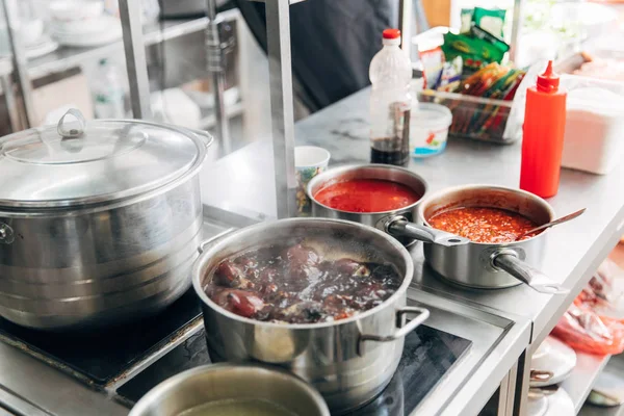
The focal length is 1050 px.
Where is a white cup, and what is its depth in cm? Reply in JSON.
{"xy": [308, 172], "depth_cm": 172.6}
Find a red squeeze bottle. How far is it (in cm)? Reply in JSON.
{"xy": [543, 135], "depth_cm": 173.9}
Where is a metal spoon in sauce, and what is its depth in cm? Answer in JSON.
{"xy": [552, 223], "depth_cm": 155.0}
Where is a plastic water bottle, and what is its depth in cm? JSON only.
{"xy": [390, 102], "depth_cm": 184.6}
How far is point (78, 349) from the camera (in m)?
1.44
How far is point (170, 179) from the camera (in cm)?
136.9
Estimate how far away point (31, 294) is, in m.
1.37
